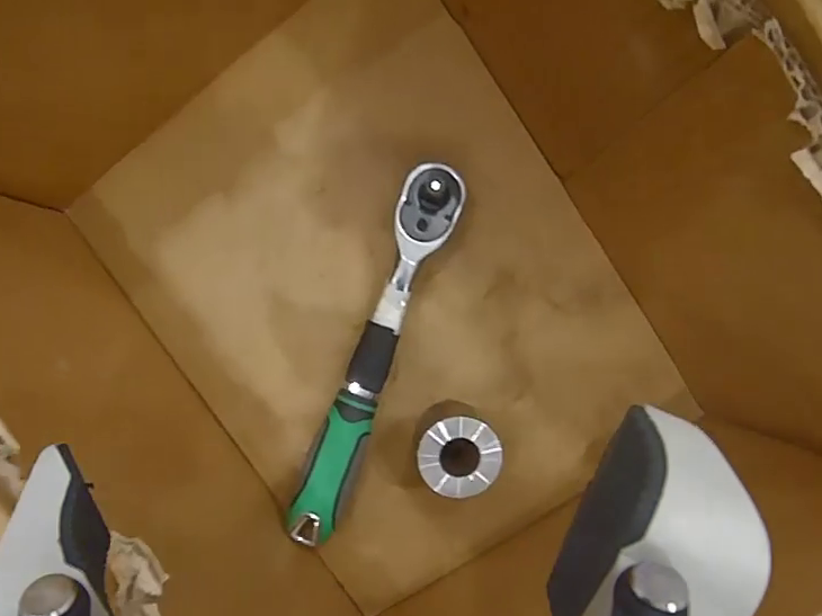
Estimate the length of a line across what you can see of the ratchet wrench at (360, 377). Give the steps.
Real size ≈ 20.6 cm
Edge pixels: (295, 543), (445, 165)
Size in the image = √((445 − 295)² + (543 − 165)²) = 407 px
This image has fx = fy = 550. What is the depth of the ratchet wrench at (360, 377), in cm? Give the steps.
Distance = focal length × real size ÷ size in the image = 550 × 20.6 ÷ 407 = 27.8 cm
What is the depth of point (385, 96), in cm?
26.6
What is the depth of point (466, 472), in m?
0.27
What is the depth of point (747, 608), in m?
0.08
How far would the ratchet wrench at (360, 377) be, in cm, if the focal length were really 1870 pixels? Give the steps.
Distance = focal length × real size ÷ size in the image = 1870 × 20.6 ÷ 407 = 94.6 cm
